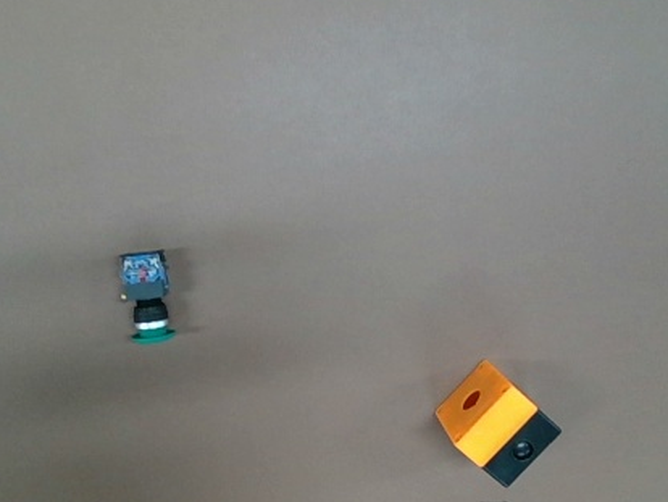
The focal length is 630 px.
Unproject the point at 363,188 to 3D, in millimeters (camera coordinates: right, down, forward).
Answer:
(27, -56, 561)

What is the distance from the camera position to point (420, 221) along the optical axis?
570 millimetres

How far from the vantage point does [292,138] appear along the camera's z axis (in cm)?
55.0

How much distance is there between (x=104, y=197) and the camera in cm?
54.4

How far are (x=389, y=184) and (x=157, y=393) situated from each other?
286 millimetres

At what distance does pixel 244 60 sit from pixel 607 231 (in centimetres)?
36.5

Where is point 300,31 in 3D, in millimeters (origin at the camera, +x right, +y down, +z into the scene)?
(-28, -185, 537)

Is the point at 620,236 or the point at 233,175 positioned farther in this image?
the point at 620,236

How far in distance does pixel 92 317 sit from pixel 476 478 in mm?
401

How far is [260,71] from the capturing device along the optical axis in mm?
540

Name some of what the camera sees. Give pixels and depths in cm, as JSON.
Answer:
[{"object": "orange cube", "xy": [488, 415], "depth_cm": 52.2}]

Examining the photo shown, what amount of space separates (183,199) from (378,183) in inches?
6.78

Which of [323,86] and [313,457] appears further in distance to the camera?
[313,457]

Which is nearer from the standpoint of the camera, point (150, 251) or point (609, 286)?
point (150, 251)

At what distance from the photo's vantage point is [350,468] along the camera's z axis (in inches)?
23.64

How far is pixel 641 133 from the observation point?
1.882ft

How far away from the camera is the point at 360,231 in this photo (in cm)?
56.6

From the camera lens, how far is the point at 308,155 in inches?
21.77
